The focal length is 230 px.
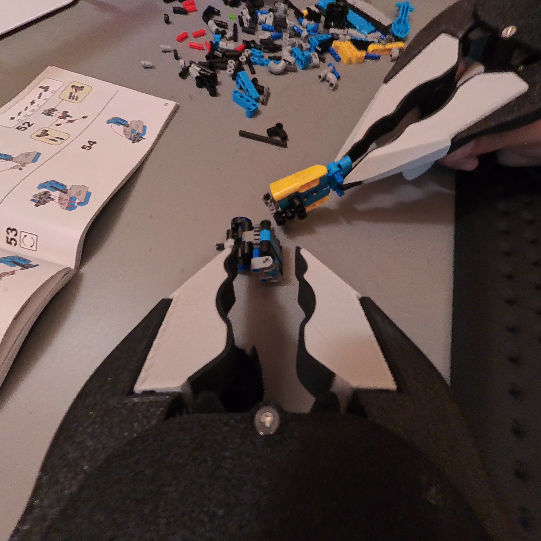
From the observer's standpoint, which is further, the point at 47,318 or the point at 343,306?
the point at 47,318

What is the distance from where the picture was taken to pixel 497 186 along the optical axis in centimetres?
21.6

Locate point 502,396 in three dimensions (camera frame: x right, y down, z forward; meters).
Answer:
(0.147, 0.080, 0.147)

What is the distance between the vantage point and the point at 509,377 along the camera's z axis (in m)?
0.152

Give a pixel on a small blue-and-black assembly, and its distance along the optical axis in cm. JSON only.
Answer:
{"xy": [256, 251], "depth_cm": 15.8}

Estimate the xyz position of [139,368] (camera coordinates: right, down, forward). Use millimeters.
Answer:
(-38, 28, 66)

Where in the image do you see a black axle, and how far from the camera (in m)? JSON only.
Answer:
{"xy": [261, 138], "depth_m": 0.222}

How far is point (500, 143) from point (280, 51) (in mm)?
261

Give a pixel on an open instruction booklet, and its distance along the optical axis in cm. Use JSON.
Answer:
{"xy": [50, 179], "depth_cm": 16.9}

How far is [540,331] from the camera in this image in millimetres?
166

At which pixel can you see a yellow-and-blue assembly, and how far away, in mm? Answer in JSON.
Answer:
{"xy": [301, 188], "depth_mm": 155}

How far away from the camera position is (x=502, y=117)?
126 mm

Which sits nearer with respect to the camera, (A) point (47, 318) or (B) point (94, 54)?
(A) point (47, 318)

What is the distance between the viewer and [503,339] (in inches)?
6.34

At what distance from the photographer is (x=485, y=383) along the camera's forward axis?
0.497ft

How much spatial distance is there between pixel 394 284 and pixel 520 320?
0.085 meters

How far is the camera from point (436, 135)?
0.451 feet

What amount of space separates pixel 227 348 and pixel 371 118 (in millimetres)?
172

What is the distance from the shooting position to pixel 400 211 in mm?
217

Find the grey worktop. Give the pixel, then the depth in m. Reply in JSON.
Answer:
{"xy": [179, 186], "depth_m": 0.196}

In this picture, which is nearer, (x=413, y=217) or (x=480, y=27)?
(x=480, y=27)

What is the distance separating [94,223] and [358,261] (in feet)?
0.684
